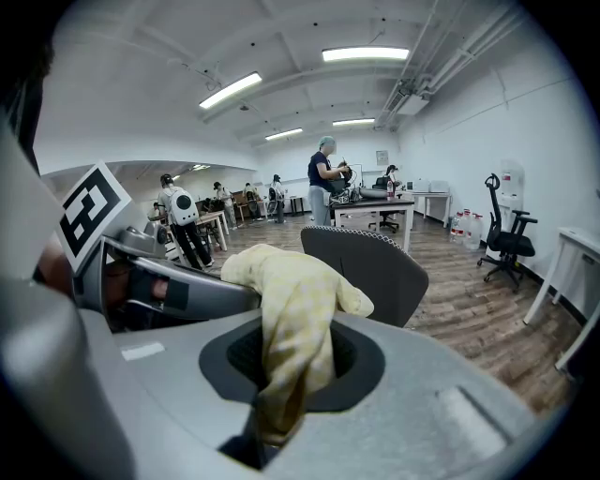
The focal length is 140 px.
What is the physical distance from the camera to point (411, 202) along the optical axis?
1.090 meters

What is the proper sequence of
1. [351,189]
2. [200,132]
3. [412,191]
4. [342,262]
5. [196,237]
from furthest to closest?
[200,132] > [412,191] > [196,237] > [351,189] > [342,262]

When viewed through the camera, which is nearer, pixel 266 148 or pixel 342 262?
pixel 342 262

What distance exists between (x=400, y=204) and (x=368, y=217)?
2.715 m

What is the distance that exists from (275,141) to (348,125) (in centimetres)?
275.1

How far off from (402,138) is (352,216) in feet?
10.800

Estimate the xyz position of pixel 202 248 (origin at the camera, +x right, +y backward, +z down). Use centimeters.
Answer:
(-148.6, -194.7, 18.8)

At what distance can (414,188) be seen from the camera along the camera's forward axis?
7.281 ft

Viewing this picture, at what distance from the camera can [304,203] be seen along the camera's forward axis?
547.2cm

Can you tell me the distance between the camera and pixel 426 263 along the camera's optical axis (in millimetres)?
1314

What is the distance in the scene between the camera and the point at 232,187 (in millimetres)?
5387

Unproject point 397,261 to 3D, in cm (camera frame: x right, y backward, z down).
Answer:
(20.4, -25.5, 5.0)

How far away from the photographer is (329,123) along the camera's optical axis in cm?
390.0

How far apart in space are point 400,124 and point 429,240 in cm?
429.6

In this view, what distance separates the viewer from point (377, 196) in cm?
148.6

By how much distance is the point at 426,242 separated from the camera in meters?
1.794

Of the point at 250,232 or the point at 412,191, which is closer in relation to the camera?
the point at 412,191

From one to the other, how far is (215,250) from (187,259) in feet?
1.956

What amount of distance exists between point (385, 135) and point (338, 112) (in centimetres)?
200.5

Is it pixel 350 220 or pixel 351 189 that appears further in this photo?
pixel 350 220

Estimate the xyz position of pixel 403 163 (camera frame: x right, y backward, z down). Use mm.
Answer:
(3574, -3834, -2482)

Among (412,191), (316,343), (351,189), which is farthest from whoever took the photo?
(412,191)

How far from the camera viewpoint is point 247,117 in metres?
3.256
